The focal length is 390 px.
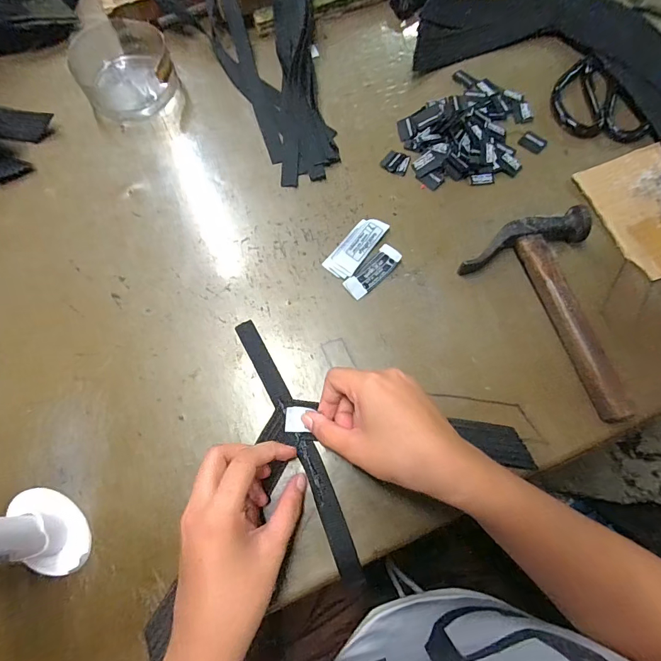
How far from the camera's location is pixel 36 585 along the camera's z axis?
0.29 m

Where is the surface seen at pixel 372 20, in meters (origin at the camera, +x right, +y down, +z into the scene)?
(0.051, -0.370, 0.464)

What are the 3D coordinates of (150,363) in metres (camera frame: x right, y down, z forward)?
(-0.155, 0.029, 0.336)

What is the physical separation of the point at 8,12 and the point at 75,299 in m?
0.35

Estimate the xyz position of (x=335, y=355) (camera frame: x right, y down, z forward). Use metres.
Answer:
(0.004, 0.022, 0.339)

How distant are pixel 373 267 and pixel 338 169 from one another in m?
0.12

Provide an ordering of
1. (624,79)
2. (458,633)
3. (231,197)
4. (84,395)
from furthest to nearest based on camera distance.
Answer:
(624,79), (231,197), (84,395), (458,633)

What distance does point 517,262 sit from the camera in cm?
36.7

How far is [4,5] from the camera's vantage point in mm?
418

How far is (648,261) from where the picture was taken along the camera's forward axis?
366mm

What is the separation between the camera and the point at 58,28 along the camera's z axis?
1.480 ft

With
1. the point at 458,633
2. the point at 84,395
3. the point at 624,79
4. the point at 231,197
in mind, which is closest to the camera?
the point at 458,633

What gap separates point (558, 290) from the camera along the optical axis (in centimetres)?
33.7

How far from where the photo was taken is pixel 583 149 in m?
0.41

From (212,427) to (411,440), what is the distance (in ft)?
0.54

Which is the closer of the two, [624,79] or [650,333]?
[650,333]

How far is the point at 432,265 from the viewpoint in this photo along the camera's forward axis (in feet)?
1.21

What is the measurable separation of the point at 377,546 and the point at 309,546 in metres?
0.05

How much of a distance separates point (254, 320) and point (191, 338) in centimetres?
5.7

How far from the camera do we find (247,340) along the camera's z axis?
1.122 ft

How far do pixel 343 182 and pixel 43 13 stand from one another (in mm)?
397

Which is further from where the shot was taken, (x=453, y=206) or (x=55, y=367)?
(x=453, y=206)
